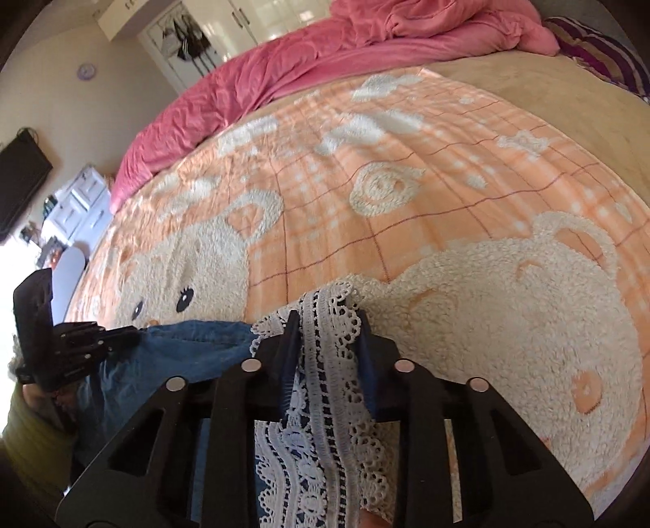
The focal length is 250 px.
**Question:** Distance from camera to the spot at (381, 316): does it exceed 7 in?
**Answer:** no

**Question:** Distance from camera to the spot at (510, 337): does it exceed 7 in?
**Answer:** no

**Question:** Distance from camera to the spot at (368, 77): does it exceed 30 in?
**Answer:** no

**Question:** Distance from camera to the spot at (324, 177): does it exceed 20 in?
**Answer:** no

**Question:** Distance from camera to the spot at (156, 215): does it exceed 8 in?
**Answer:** yes

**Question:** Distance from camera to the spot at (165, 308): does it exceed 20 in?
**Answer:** no

